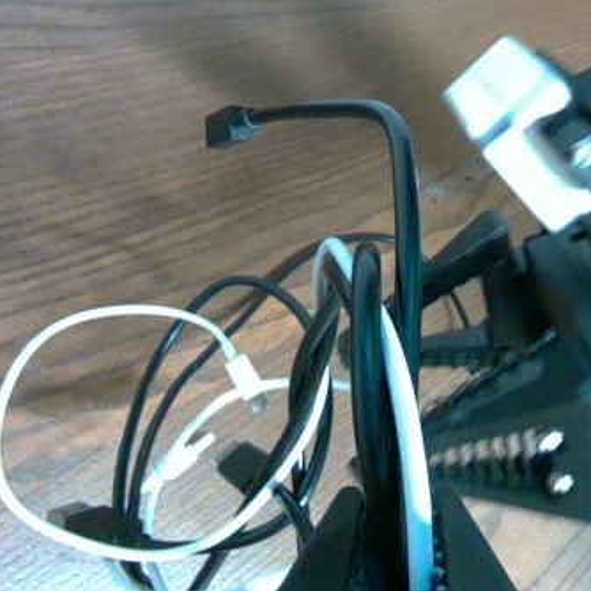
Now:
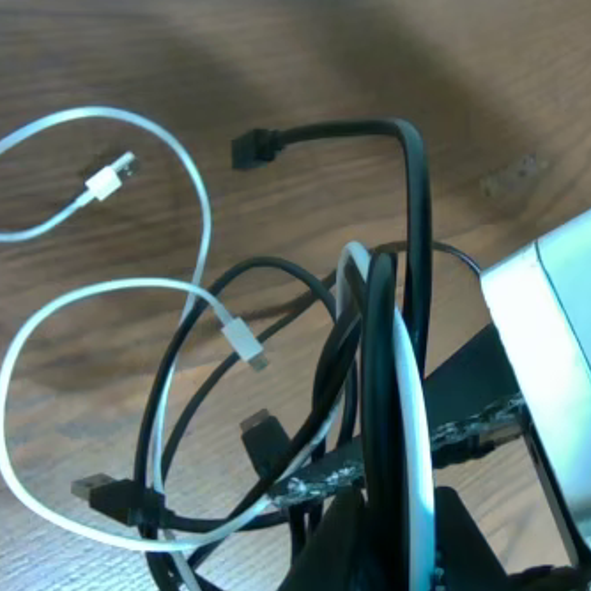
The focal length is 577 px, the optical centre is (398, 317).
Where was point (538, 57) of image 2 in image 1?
hidden
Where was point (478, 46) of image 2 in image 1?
[418, 58]
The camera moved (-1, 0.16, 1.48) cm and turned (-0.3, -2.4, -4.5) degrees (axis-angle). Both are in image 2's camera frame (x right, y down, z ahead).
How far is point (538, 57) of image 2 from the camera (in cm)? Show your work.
Same point in image 1: hidden, so can't triangulate
Depth: about 49.0 cm
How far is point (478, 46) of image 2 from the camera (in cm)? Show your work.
Same point in image 1: (418, 58)
Lens distortion: small
Corrected for the turn = (418, 58) rotated by (0.3, 2.4, 4.5) degrees = (463, 57)
Disparity in x = 463 - 478 = -15 px
Pixels from centre = 463 - 398 = 65 px
Depth = (focal length * move right - pixels from centre * move ahead) / disparity = (577 * (-1) - 65 * 1.48) / (-15) = (-577 - 96.2) / (-15) = -673.2 / (-15) = 44.9 cm
